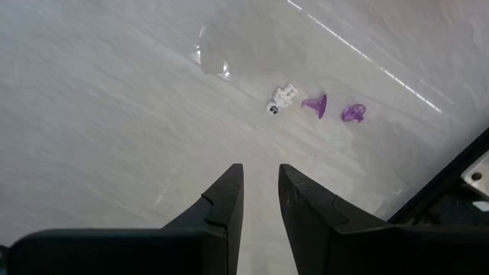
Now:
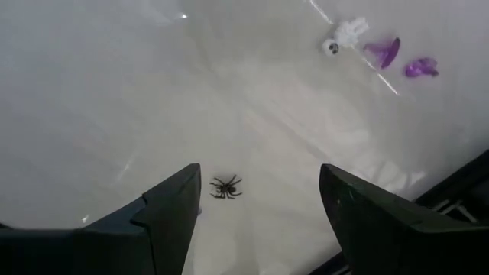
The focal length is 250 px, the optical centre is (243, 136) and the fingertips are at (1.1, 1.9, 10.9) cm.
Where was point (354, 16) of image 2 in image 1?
[286, 84]
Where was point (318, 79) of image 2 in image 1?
[270, 132]
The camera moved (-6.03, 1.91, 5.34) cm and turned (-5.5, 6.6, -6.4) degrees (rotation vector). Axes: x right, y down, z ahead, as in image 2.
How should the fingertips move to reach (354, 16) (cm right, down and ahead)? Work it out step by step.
In image 1: (286, 84)
Lens distortion: small
Corrected for the turn = (286, 84) rotated by (5.5, -6.6, 6.4) degrees = (264, 63)
Disparity in x = 264 − 354 = -90 px
Pixels from centre = 264 − 243 = 21 px
Depth = (focal length × move right − pixels from centre × move ahead) / disparity = (250 × (-6.03) − 21 × 5.34) / (-90) = (-1507.5 − 112.14) / (-90) = -1619.64 / (-90) = 18.0 cm
Right of the camera ≈ 8.2 cm
Down from the camera ≈ -8.8 cm
Offset = (right, down, depth) − fingertips = (8.2, -8.8, 18.0) − (1.1, 1.9, 10.9) = (7.1, -10.7, 7.1) cm
Between the fingers? no
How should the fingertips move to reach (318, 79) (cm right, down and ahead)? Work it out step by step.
In image 1: (270, 132)
Lens distortion: small
Corrected for the turn = (270, 132) rotated by (5.5, -6.6, 6.4) degrees = (243, 109)
Disparity in x = 243 − 318 = -75 px
Pixels from centre = 243 − 243 = 0 px
Depth = (focal length × move right − pixels from centre × move ahead) / disparity = (250 × (-6.03) − 0 × 5.34) / (-75) = (-1507.5 − 0) / (-75) = -1507.5 / (-75) = 20.1 cm
Right of the camera = (x − centre x) × depth / focal length = (318 − 243) × 20.1 / 250 = 6.0 cm
Down from the camera = (y − centre y) × depth / focal length = (79 − 136) × 20.1 / 250 = -4.6 cm
Offset = (right, down, depth) − fingertips = (6.0, -4.6, 20.1) − (1.1, 1.9, 10.9) = (4.9, -6.5, 9.2) cm
Between the fingers? no
